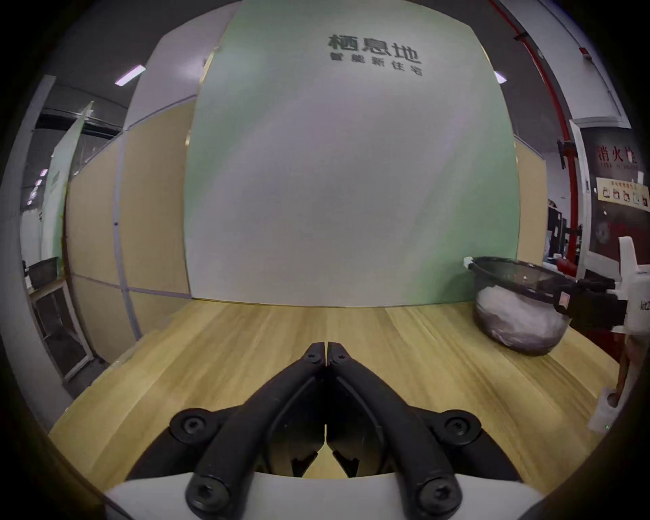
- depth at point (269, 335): 38 cm
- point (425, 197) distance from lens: 45 cm
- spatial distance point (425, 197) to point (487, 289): 28 cm
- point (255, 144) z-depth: 42 cm
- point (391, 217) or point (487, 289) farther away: point (391, 217)
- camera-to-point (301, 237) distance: 47 cm
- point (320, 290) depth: 50 cm
